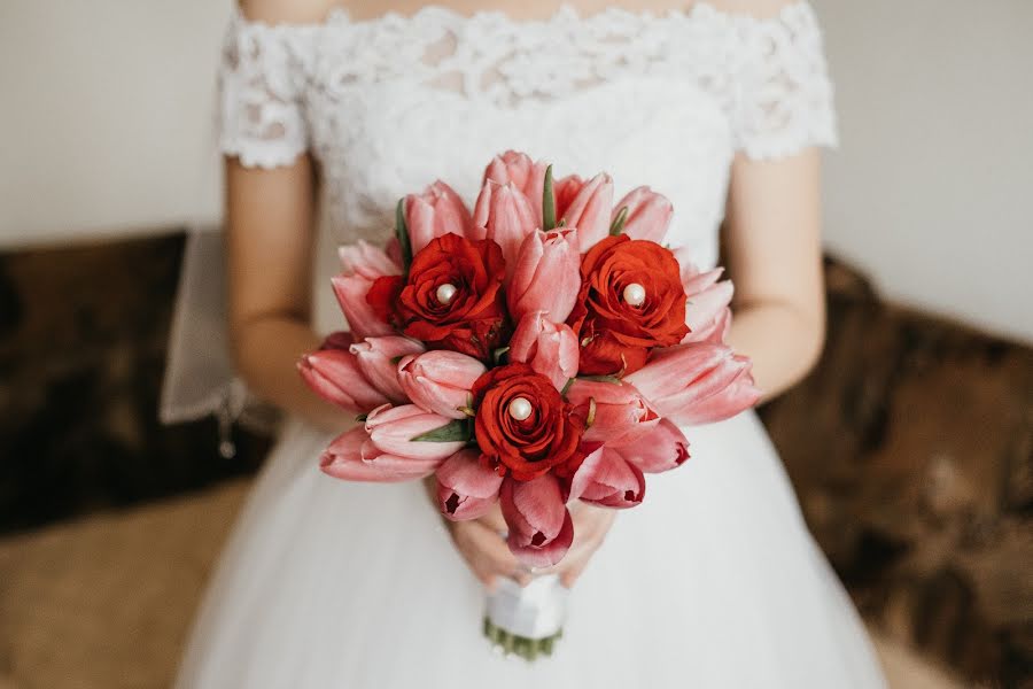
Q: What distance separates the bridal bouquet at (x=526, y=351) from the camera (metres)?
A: ~0.649 m
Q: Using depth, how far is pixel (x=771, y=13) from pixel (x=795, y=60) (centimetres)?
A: ~4.4 cm
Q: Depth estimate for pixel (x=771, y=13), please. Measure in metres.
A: ~0.979 m
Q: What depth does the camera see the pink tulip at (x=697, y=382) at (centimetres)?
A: ~68.6 cm
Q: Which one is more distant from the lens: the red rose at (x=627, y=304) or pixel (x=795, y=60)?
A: Pixel (x=795, y=60)
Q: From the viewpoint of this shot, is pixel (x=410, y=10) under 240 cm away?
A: Yes
